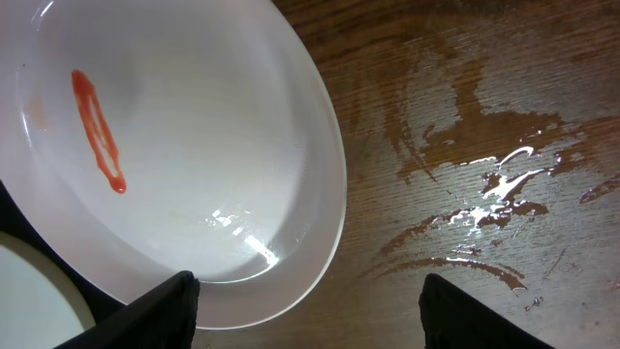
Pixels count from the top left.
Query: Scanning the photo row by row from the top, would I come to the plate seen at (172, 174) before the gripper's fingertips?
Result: yes
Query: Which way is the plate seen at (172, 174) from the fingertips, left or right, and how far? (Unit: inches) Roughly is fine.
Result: left by 3
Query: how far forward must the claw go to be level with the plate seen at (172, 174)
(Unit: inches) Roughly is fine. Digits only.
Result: 3
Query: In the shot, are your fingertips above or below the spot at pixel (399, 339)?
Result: above
